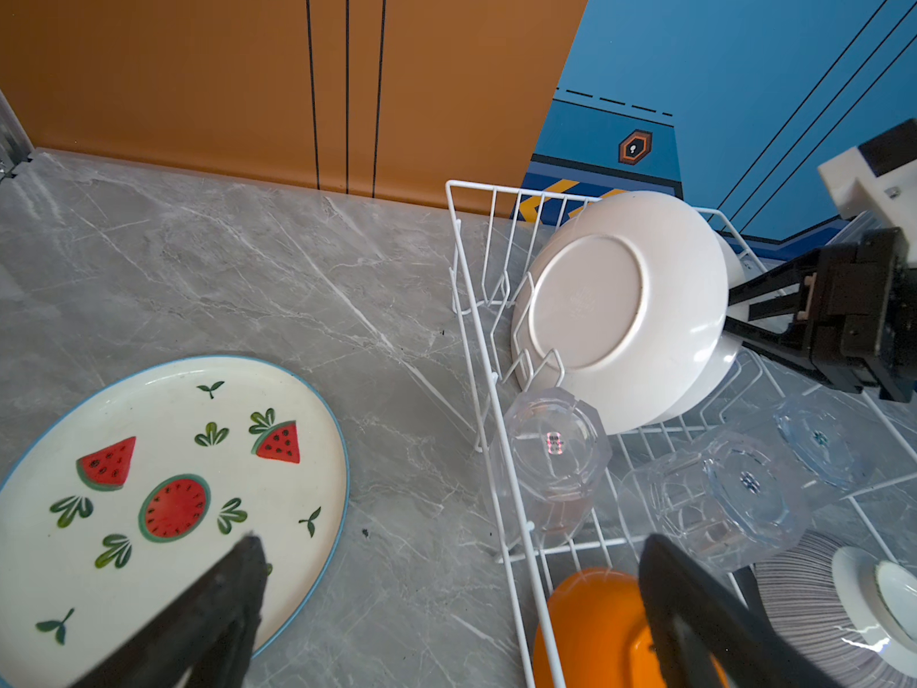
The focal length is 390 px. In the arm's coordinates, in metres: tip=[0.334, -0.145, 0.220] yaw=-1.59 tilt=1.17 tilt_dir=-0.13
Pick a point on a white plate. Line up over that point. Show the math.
White plate: pixel (627, 299)
Spot straight below the gripper: (376, 634)
Offset right in the image ≈ 0.155 m
Offset up in the image ≈ 0.183 m
Image right, in the arm's axes = (cos(yaw), sin(yaw)) = (cos(-1.59), sin(-1.59)) = (-0.019, -1.000)
Image up, in the arm's axes = (-sin(yaw), cos(yaw)) = (1.000, -0.019)
Move = offset right × image right + offset up × image up = 0.155 × (-0.019, -1.000) + 0.183 × (1.000, -0.019) = (0.180, -0.158) m
Target = tip + move = (0.334, -0.145) + (0.180, -0.158) = (0.514, -0.303) m
Distance to move = √(0.180² + (-0.158)²) = 0.240 m
Already lined up (within 0.02 m)? 0.240 ≥ 0.02, so no
